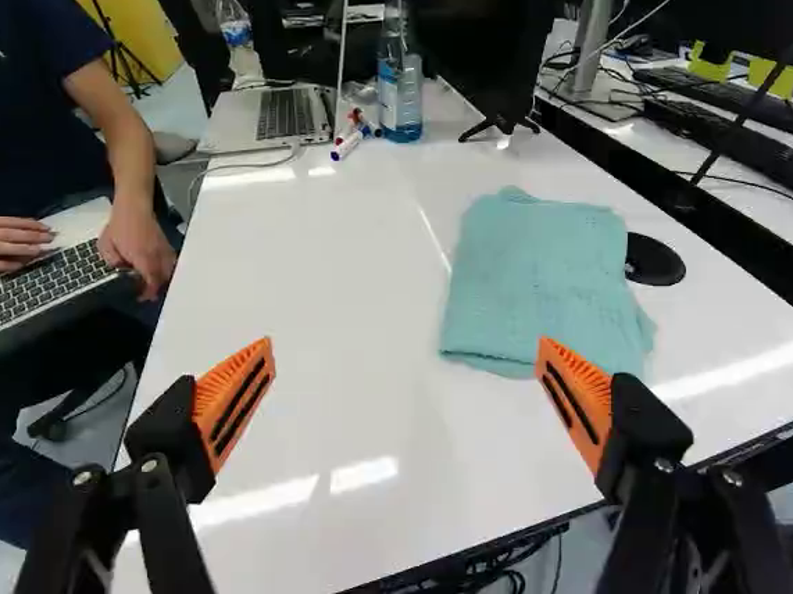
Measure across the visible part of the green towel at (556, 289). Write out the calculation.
True size ≈ 16.5 cm
Edges: (453, 272), (636, 303)
Size in pixels = √((636 - 453)² + (303 - 272)²) = 186 px
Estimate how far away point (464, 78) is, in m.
0.616
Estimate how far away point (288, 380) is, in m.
0.263
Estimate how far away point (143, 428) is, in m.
0.106
